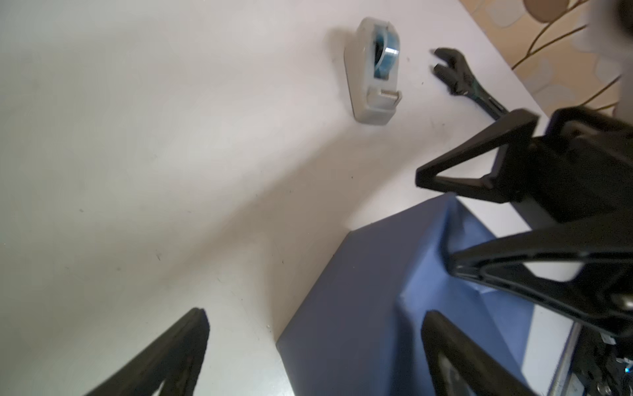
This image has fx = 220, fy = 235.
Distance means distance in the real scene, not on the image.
Input: Could you work out the distance between pixel (483,334) and pixel (454,271)? Tell me briefly.
Output: ~3.0 centimetres
Input: Estimate the distance that separates pixel (347,98) and pixel (428,301). Tell me briefly.
Output: ~26.0 centimetres
Input: Range to pixel (347,98)? Tell me briefly.
Output: Around 30.1 centimetres.
Input: Of pixel (454,271) and pixel (115,185), which one is farther from the camera? Tell me briefly.
Output: Pixel (115,185), I'd say.
Input: What depth does the camera see pixel (483,334) at? Tell me briefly.
Output: The camera is 10.9 centimetres from pixel (483,334).
Input: Which is farther from the spot the photo was taken from, pixel (388,270) or pixel (428,301)? Tell me briefly.
Output: Pixel (388,270) sits farther back.
